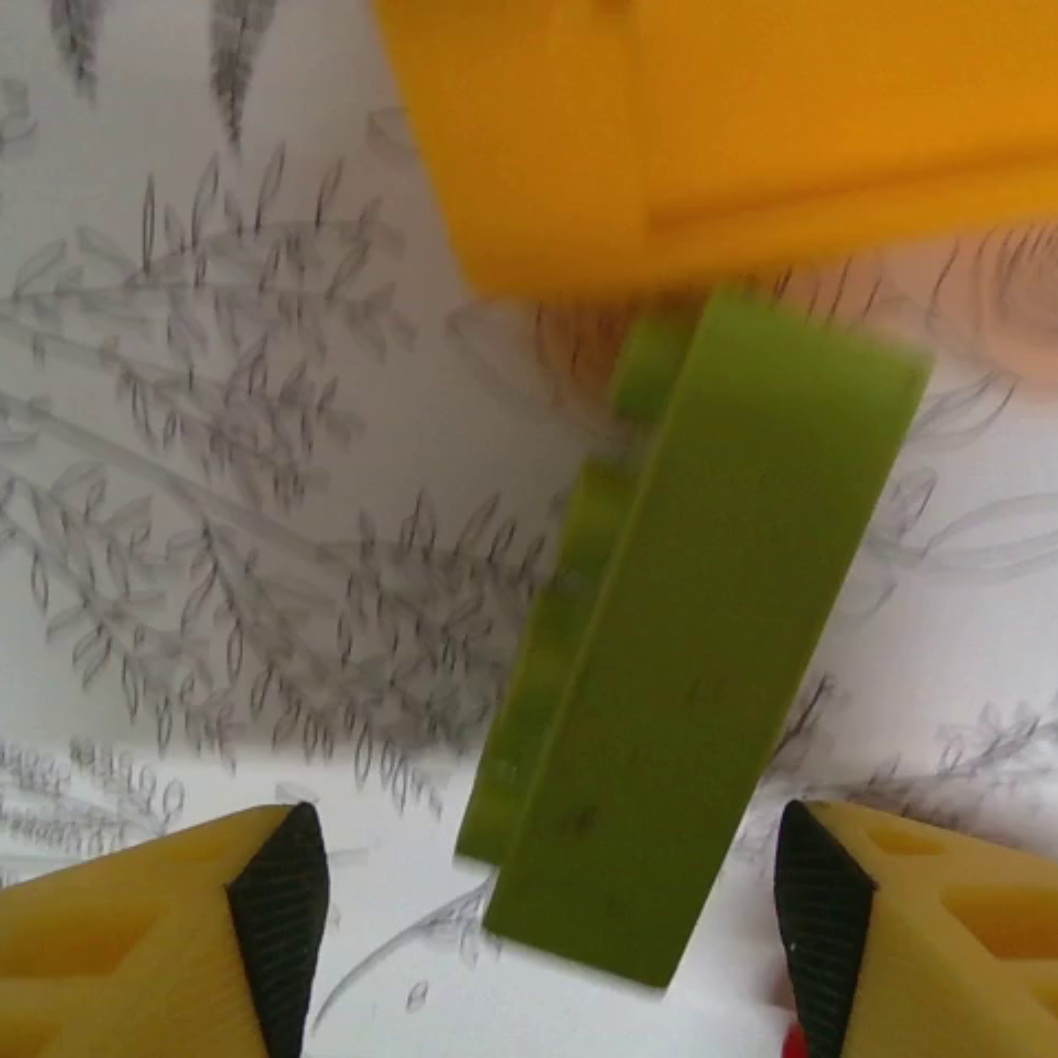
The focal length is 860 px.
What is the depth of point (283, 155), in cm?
9.8
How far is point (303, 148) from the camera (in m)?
0.098
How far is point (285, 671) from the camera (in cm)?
11.1
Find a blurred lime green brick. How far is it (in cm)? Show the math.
Position in the image: (704, 662)
Edge pixels: (542, 950), (797, 314)
Span in the image = √((797 − 542)² + (950 − 314)²) = 685 px
Actual span ≈ 6.3 cm
Depth = focal length × actual span ÷ span in the image = 860 × 6.3 ÷ 685 = 7.9 cm
